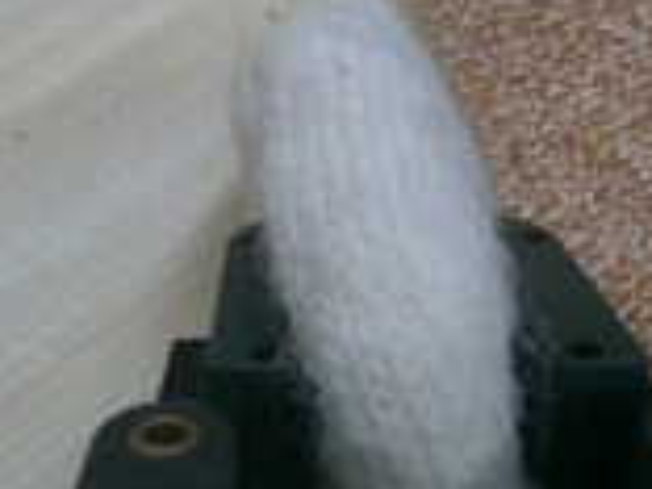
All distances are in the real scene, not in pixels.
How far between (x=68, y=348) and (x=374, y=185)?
0.068 meters

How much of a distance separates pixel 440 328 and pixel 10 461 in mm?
76

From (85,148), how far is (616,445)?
10.3cm

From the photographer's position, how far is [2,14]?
15.5 centimetres

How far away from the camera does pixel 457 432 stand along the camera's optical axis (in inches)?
3.15

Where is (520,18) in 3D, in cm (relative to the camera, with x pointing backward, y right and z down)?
(-16.4, 3.5, -4.1)

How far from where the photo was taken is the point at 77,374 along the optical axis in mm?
136

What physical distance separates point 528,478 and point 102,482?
0.037m

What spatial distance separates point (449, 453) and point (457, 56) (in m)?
0.092

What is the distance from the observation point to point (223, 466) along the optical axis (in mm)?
68

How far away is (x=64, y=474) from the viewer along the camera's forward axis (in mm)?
131

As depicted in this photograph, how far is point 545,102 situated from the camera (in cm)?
15.6

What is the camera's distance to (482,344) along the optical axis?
0.272ft

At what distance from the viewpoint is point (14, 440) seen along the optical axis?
5.14 inches

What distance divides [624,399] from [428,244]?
0.023m

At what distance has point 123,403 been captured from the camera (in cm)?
13.7

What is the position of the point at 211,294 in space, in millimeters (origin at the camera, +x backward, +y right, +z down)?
(-147, -19, 8)

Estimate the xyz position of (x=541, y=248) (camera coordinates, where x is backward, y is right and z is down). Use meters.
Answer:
(-0.095, 0.023, 0.000)
